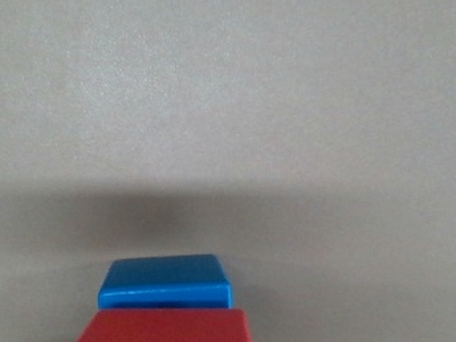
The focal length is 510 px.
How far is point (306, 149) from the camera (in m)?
0.232
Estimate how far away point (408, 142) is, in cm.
23.4
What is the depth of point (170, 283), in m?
0.195
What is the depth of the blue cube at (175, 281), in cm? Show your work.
Real size ≈ 4.9 cm
Endpoints: (102, 282), (229, 281)
Size in pixels = √((229 - 102)² + (282 - 281)²) = 127 px
Depth = focal length × real size / size in pixels = 510 × 4.9 / 127 = 19.7 cm
